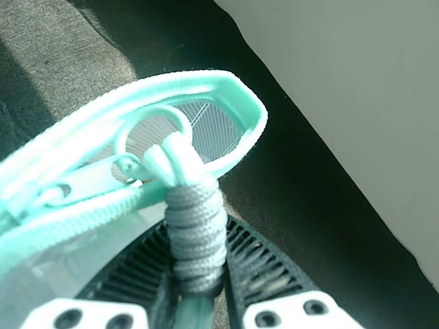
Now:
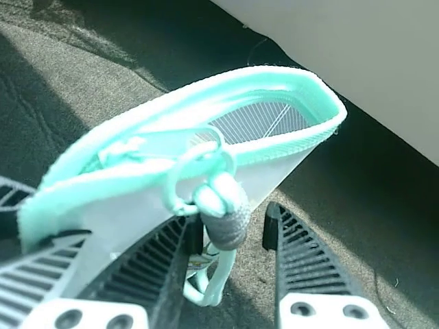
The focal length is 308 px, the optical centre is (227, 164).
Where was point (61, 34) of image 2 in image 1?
out of view
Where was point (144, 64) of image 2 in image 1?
[92, 6]
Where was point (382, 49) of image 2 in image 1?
[324, 59]
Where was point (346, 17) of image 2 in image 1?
[301, 19]
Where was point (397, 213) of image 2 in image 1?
[302, 208]
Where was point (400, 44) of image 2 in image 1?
[340, 59]
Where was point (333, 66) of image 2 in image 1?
[280, 63]
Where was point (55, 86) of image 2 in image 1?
out of view
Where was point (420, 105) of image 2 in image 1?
[343, 119]
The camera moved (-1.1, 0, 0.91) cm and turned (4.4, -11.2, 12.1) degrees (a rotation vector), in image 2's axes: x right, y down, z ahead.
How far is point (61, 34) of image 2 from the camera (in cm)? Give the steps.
Same point in image 1: out of view, so can't triangulate
Depth by eye ≈ 38.8 cm
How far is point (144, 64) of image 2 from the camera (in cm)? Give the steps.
Same point in image 1: (92, 6)
Lens distortion: small
Without the rotation = (92, 6) rotated by (-4.4, 11.2, -12.1) degrees = (137, 67)
Parallax in x = 137 - 144 = -7 px, too small to triangulate
Depth by eye ≈ 38.3 cm
